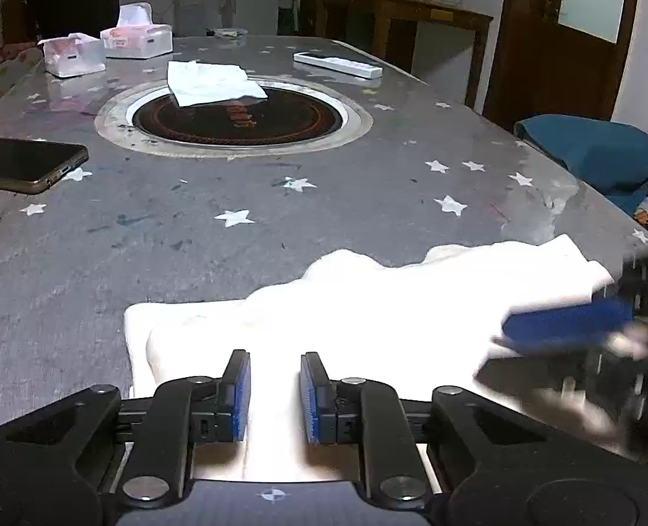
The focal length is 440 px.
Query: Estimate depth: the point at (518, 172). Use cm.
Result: I'd say 42.1 cm.
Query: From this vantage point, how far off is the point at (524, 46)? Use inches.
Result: That's 84.7 in.
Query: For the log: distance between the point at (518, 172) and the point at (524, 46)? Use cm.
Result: The distance is about 230.0 cm.
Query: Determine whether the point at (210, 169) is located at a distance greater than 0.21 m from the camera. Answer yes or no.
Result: yes
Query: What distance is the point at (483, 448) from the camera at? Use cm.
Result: Roughly 6.9 cm.
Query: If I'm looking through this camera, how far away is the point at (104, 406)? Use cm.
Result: That's 8.0 cm.
